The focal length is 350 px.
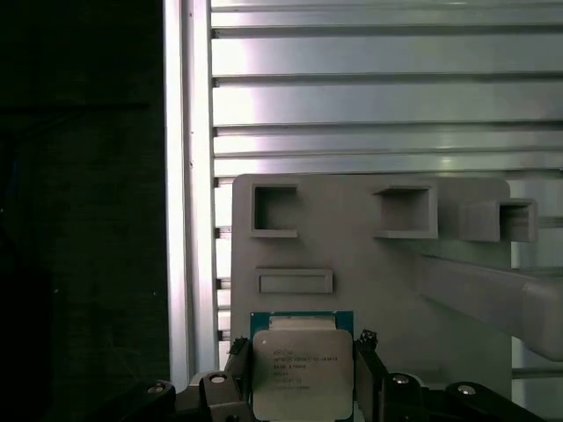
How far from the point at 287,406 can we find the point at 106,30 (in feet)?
4.29

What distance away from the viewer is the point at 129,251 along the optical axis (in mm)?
1094

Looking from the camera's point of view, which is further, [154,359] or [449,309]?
[154,359]

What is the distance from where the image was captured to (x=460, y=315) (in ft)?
0.88

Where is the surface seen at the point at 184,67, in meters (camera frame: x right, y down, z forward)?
(-0.077, -0.119, 0.278)

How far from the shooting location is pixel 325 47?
0.28 meters

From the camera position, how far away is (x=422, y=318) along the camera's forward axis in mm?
268

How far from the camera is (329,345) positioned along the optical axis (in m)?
0.15

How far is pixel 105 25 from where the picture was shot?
1.11m

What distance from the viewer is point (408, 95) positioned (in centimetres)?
27.9

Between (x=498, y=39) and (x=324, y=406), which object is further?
(x=498, y=39)

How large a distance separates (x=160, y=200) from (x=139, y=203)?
0.07 meters

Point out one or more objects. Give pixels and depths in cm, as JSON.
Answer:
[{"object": "cpu", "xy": [303, 363], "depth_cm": 14.7}, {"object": "open square pocket", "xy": [274, 209], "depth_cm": 26.9}, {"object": "pale grey plastic fixture block", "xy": [369, 264], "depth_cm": 26.8}, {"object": "silver slatted metal table", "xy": [351, 98], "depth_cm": 27.9}]

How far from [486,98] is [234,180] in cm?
21.4

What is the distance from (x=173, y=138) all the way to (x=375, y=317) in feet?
0.69

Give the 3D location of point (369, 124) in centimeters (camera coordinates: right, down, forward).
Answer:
(7.2, -7.3, 27.9)

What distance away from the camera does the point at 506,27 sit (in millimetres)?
281

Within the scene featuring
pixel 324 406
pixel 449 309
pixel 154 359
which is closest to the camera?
pixel 324 406
